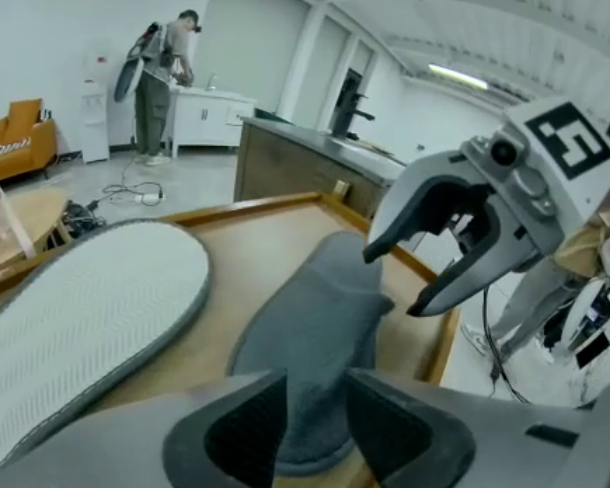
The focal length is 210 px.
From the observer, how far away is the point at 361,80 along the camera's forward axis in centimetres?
380.3

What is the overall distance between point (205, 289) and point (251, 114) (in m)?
3.00

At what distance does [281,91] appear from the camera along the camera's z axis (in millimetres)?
3098

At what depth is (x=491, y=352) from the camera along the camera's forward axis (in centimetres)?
109.5

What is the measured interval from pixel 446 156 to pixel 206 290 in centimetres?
21.6

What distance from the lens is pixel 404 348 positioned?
0.576 ft

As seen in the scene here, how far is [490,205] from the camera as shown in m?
0.11

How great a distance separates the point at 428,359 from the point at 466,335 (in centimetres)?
156.6

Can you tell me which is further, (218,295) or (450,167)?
(218,295)

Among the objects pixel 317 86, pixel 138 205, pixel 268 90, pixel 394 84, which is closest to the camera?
pixel 138 205

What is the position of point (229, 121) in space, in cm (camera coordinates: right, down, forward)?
(-93.1, -152.8, 241.3)

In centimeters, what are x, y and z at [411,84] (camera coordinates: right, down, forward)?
(233.0, -366.3, 395.5)

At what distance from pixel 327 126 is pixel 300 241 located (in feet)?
14.44

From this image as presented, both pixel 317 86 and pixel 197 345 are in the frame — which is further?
pixel 317 86

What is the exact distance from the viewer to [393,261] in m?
0.29

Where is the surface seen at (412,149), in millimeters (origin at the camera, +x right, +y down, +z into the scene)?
(2406, -2197, 4354)

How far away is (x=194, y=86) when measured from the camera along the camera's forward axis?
88.94 inches

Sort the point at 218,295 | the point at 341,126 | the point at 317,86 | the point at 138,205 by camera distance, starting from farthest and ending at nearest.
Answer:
the point at 317,86 → the point at 138,205 → the point at 341,126 → the point at 218,295

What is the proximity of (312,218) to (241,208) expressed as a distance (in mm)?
109

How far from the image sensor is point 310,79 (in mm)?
3222

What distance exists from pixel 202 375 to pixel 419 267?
11.63 inches

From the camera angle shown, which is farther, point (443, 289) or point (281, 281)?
point (281, 281)

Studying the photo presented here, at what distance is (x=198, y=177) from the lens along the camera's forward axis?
1.92 meters
